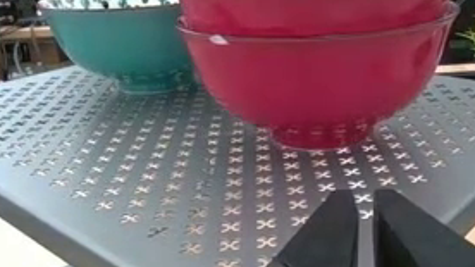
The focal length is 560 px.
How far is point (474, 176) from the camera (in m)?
0.202
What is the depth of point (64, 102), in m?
0.314
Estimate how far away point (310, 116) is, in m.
0.202
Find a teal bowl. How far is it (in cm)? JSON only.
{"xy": [114, 23], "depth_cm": 28.4}
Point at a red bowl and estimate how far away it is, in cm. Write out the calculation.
Pixel: (314, 88)
Opposite edges: (208, 90), (433, 72)
Apparent size = √((433 − 208)² + (90 − 72)²) = 226 px
Physical size ≈ 8.5 cm
Depth = focal length × physical size ÷ apparent size = 560 × 8.5 ÷ 226 = 21.1 cm
